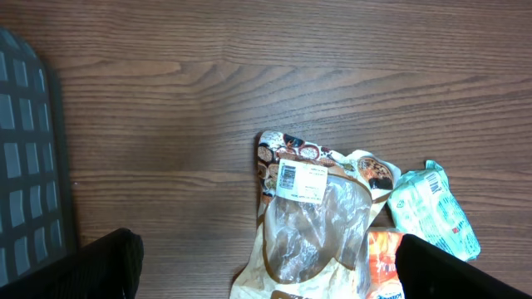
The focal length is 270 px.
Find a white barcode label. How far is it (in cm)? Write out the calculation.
Pixel: (302, 177)
Edges: (277, 177), (325, 186)
Span in pixels = √((325 − 277)² + (186 − 177)²) = 49 px
Physical span ≈ 4.8 cm
Distance from the camera = focal length × physical span / span in pixels = 270 × 4.8 / 49 = 26.4 cm
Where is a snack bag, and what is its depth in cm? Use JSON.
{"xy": [427, 213], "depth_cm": 31.3}
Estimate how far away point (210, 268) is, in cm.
31.3
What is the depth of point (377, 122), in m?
0.32
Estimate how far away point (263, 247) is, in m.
0.30
